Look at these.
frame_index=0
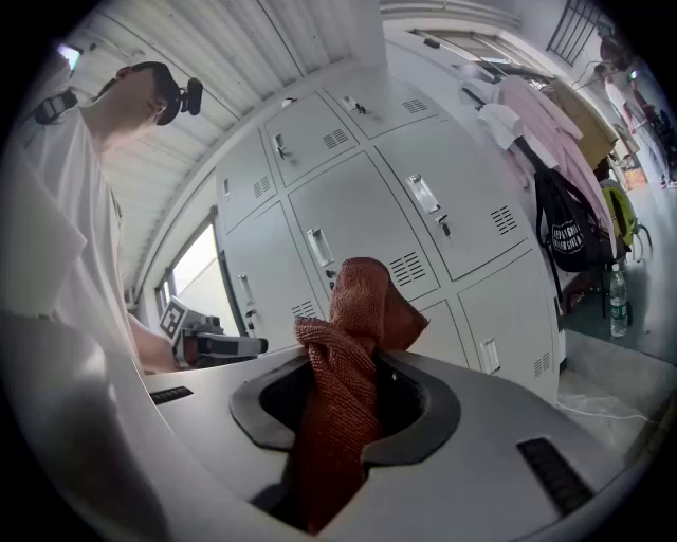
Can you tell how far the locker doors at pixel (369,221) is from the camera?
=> 35.9 cm
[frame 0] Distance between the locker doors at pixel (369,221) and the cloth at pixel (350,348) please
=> 32.5 cm
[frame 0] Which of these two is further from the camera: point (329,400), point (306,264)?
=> Point (306,264)
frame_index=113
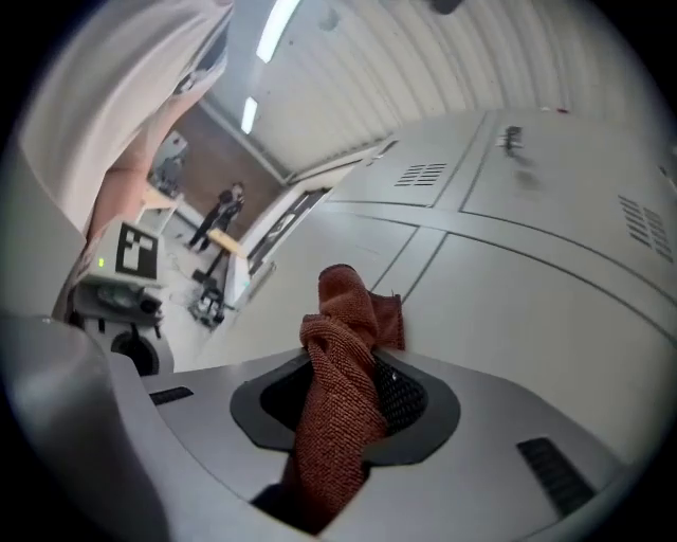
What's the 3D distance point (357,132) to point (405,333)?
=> 252.9 cm
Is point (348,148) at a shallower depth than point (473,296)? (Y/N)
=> N
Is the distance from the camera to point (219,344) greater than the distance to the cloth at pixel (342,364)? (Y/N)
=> Y
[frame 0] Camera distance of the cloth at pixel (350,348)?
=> 7.7 cm
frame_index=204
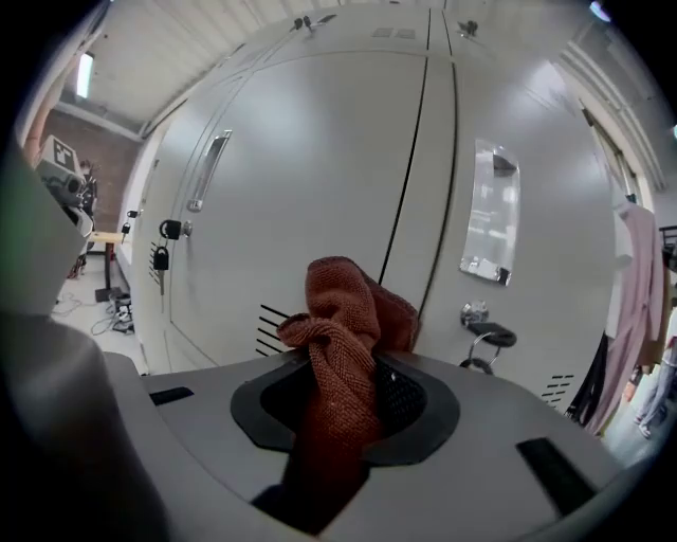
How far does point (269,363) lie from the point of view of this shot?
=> 7.3 cm
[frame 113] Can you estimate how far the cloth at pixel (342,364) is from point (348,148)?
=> 278.5 cm
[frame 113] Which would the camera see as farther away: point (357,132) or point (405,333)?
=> Point (357,132)
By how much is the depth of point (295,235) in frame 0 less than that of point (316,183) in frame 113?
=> 253.9 cm
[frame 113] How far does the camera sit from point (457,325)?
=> 8.3 cm
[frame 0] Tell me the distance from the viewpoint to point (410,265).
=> 32.6 cm
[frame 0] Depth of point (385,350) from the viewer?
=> 8.8 cm
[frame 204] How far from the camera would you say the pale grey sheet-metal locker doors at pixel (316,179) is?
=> 10.3 cm
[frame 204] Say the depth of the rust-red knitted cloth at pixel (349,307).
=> 9.2 cm
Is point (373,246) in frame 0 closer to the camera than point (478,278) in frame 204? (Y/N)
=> N
